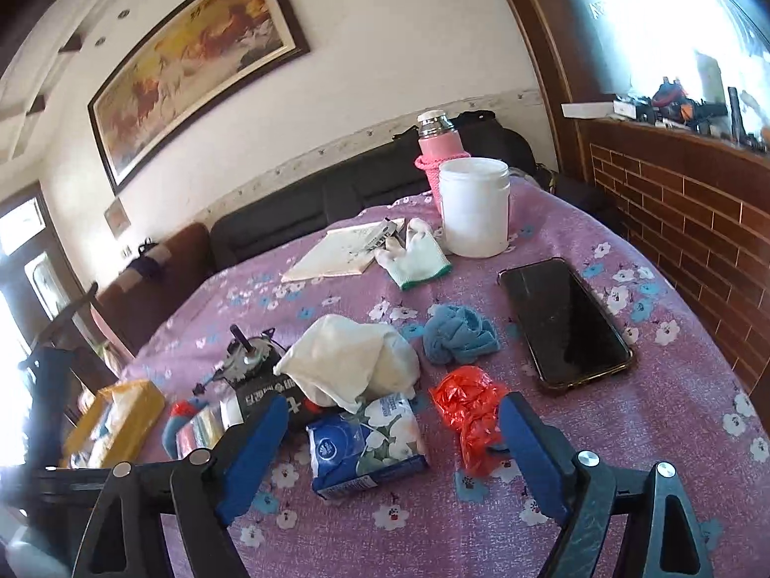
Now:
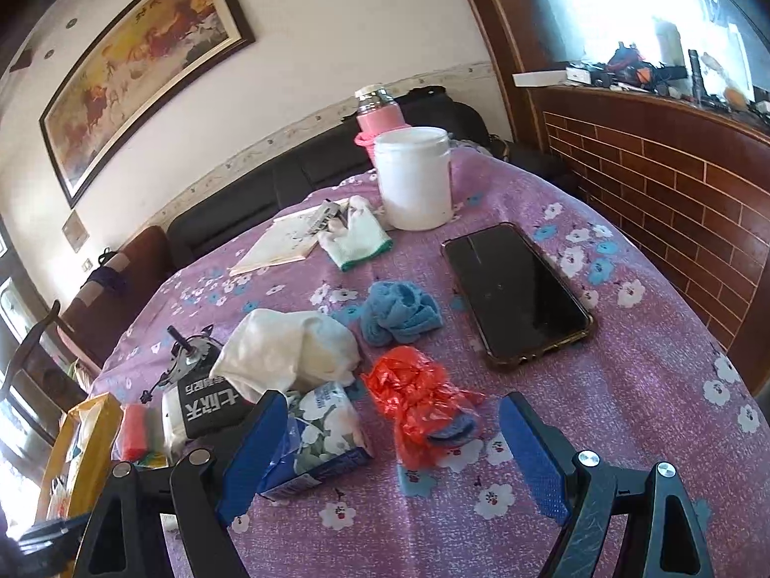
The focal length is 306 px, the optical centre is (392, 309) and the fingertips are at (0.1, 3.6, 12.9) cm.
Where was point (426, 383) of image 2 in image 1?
[491, 400]
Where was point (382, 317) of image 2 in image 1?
[446, 338]
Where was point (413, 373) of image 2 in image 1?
[479, 390]
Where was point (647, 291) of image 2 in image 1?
[681, 331]
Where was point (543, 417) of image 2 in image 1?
[584, 437]
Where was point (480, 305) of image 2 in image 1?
[533, 334]
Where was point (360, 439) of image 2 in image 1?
[422, 448]
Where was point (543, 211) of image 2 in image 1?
[593, 250]
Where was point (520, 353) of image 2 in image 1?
[568, 380]
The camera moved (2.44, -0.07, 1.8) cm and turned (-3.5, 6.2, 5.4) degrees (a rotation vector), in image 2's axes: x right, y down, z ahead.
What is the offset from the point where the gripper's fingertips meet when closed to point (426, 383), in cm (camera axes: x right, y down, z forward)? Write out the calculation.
Match in image 1: (491, 400)
Lens distortion: too large to triangulate
Estimated depth ≈ 15.0 cm
Right of the camera = (x − centre x) × depth / focal length = (426 − 392) × 15.0 / 306 = 1.7 cm
Down from the camera = (y − centre y) × depth / focal length = (383 − 309) × 15.0 / 306 = 3.6 cm
From the fingertips = (right, down, depth) − fingertips = (1.7, 3.6, 15.0) − (0.1, 3.6, 12.9) = (1.6, 0.0, 2.1) cm
Between the fingers? no
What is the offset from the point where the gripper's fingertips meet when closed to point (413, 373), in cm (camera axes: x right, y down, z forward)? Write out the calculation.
Match in image 1: (479, 390)
Lens distortion: too large to triangulate
Estimated depth ≈ 15.5 cm
Right of the camera = (x − centre x) × depth / focal length = (413 − 392) × 15.5 / 306 = 1.1 cm
Down from the camera = (y − centre y) × depth / focal length = (373 − 309) × 15.5 / 306 = 3.2 cm
From the fingertips = (right, down, depth) − fingertips = (1.1, 3.2, 15.5) − (0.1, 3.6, 12.9) = (1.0, -0.4, 2.6) cm
Between the fingers? no
